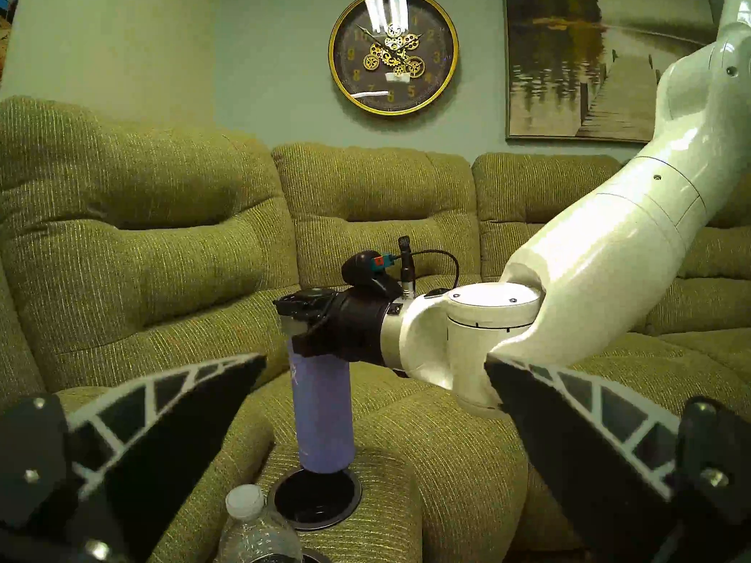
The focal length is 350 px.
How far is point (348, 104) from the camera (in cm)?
167.0
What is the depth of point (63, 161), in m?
0.54
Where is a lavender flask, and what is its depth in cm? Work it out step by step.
Position in the image: (323, 412)
Edge pixels: (294, 408), (350, 403)
Span in the image = sqrt((350 - 294)**2 + (408 - 403)**2) = 56 px
Physical span ~ 6.9 cm
Depth = focal length * physical span / span in the image = 350 * 6.9 / 56 = 43.1 cm
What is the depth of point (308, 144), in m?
1.15
